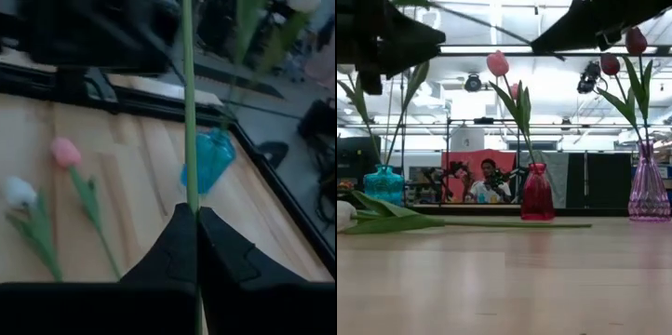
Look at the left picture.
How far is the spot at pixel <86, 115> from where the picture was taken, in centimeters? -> Around 53.2 centimeters.
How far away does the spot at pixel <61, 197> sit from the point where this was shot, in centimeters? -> Around 37.6 centimeters.
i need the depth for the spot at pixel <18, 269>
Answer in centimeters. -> Around 29.0 centimeters.
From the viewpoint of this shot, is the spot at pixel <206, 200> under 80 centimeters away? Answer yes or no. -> Yes.
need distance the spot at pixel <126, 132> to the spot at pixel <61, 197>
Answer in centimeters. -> Around 20.1 centimeters.
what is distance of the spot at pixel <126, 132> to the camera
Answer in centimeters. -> Around 54.0 centimeters.
